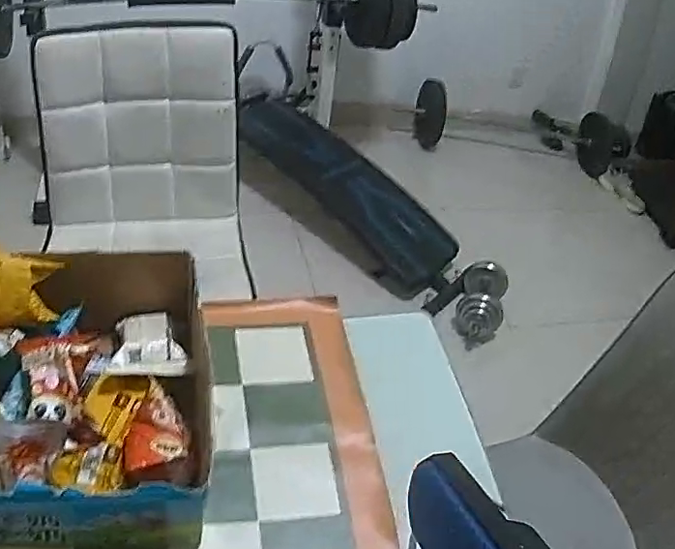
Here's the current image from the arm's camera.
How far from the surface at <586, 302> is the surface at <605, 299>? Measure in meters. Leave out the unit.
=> 0.099
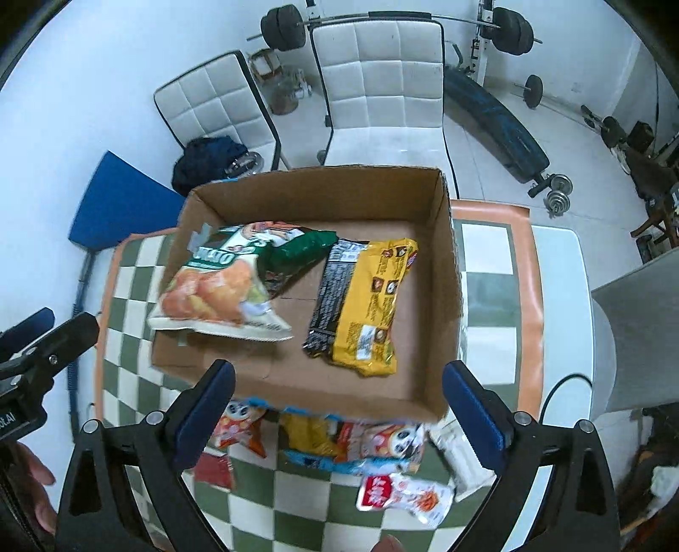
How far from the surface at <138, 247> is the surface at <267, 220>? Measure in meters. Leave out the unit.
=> 0.355
